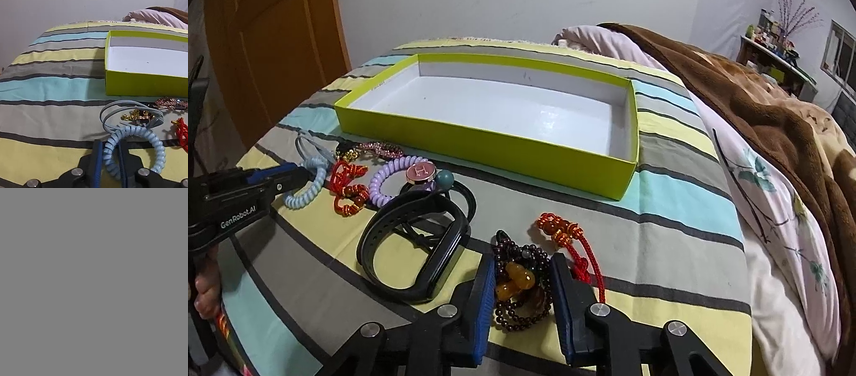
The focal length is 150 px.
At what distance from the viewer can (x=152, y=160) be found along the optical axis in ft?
0.36

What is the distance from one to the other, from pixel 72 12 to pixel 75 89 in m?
1.19

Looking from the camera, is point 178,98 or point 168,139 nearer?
point 168,139

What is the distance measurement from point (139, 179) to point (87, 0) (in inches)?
53.67

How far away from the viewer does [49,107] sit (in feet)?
0.55

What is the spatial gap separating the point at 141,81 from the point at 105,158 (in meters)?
0.09

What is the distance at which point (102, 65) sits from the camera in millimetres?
230

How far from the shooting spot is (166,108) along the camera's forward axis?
0.15 meters

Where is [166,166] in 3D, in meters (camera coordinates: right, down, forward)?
(0.061, 0.062, 0.103)

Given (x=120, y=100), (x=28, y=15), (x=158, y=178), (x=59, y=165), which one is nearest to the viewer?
(x=158, y=178)

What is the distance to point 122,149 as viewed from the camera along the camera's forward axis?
0.326 feet

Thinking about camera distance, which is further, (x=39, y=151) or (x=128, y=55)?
(x=128, y=55)

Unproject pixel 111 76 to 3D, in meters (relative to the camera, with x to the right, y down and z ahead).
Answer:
(0.019, -0.019, 0.156)

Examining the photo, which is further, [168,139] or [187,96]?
[187,96]

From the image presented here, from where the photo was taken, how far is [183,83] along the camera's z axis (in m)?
0.15

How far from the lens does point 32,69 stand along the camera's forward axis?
0.24m

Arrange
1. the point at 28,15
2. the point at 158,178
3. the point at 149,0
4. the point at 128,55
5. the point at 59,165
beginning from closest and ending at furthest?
1. the point at 158,178
2. the point at 59,165
3. the point at 128,55
4. the point at 28,15
5. the point at 149,0

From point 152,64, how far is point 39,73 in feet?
0.60

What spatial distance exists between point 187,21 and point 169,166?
71.8 centimetres

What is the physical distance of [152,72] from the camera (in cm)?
20.3

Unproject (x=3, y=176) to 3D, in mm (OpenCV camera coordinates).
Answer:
(-91, 75, 104)

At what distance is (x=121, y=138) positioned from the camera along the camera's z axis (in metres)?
0.12

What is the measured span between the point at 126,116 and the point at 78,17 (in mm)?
1266
